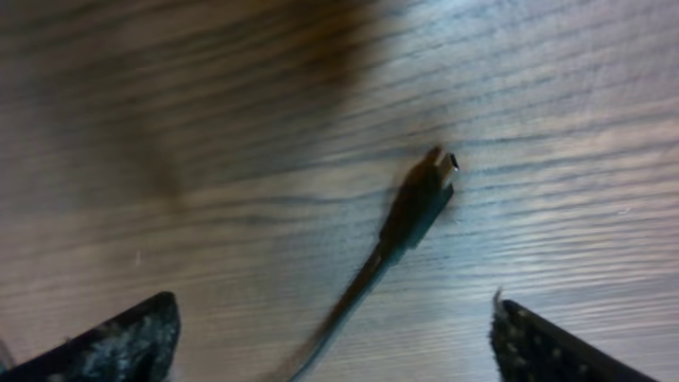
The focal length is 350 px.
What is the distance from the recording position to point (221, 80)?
0.281ft

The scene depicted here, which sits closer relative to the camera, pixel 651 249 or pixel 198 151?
pixel 198 151

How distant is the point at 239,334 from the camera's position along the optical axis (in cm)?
14.5

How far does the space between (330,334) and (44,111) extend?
0.12 metres

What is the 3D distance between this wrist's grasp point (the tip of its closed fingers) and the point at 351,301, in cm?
3.8

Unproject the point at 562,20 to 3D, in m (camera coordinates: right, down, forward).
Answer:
(0.051, -0.039, 0.078)

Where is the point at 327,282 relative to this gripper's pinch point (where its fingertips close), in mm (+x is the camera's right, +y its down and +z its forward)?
(-4, 0, 31)

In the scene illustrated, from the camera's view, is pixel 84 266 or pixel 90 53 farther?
pixel 84 266

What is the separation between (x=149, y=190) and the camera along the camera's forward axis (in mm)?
104

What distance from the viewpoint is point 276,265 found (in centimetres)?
12.2

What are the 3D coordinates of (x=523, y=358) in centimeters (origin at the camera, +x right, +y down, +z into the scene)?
(4.3, 3.9, 8.0)

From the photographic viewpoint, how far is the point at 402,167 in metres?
0.10

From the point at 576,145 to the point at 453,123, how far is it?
0.04 meters

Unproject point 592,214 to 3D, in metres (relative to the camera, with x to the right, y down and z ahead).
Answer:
(0.081, 0.007, 0.109)

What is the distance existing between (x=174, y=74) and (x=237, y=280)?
0.07 metres

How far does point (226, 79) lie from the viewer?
0.09 m

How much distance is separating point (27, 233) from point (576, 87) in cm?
17.2

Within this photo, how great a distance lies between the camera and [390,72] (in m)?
0.09

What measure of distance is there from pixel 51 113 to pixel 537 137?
0.13m

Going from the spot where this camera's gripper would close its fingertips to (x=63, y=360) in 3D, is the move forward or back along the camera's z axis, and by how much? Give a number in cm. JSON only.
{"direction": "back", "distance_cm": 3.7}

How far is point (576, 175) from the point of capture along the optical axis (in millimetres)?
101

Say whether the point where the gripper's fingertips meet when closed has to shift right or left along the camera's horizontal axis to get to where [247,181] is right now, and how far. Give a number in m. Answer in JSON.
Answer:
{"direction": "left", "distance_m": 0.027}

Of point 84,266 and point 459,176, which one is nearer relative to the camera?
point 459,176

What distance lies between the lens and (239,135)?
0.09 metres

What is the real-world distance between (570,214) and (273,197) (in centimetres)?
9.4
